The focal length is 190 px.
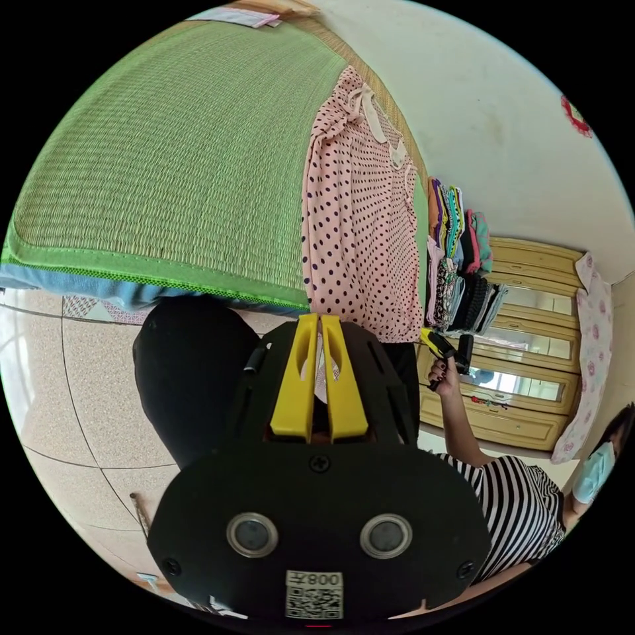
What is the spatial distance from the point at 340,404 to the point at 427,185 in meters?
1.479

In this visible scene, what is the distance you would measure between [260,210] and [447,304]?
42.40 inches

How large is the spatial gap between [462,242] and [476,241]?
0.404 ft

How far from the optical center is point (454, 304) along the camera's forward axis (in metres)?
1.219

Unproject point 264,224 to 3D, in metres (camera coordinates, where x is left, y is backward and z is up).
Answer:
(0.069, -0.201, 0.119)

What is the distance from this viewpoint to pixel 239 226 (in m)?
0.176

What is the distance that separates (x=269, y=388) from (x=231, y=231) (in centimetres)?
17.5

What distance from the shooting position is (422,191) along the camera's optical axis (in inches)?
31.77

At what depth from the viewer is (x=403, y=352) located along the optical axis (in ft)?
2.041

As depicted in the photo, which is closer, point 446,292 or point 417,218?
point 417,218

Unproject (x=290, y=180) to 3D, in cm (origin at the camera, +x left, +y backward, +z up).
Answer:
(4.4, -21.5, 20.0)

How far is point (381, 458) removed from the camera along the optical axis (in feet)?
0.155

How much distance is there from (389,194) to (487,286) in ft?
4.519

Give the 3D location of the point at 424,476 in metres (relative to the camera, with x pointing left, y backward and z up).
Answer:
(-0.032, -0.040, -0.048)

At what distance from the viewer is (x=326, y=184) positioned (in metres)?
0.248

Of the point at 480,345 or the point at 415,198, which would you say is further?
the point at 480,345

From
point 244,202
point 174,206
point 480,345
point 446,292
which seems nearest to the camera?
point 174,206

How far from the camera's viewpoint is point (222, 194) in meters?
0.153

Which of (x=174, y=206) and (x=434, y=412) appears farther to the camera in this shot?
(x=434, y=412)

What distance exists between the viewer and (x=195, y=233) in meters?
0.143

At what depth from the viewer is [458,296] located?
3.993 feet

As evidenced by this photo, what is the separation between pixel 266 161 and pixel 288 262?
0.473ft

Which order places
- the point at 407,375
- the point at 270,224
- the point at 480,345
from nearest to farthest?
the point at 270,224 < the point at 407,375 < the point at 480,345
